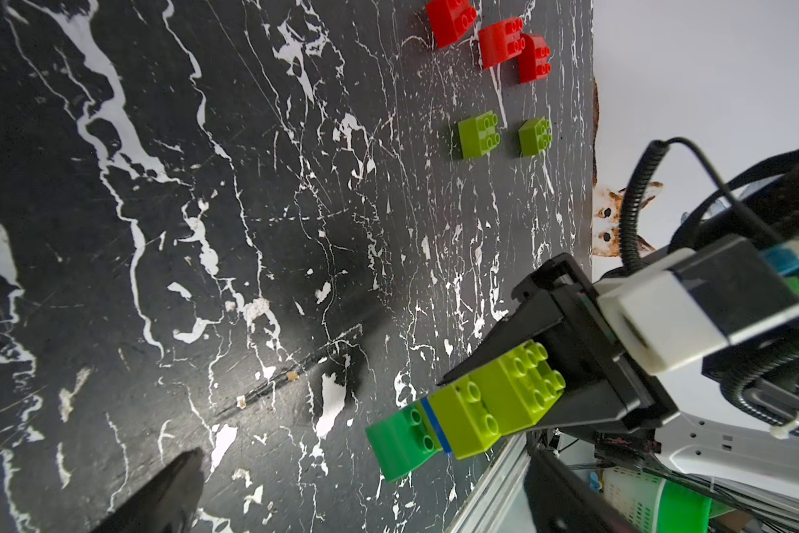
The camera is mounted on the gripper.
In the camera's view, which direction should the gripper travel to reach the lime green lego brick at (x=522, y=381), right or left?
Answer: right
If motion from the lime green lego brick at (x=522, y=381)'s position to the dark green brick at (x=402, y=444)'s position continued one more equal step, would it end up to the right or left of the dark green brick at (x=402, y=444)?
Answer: left
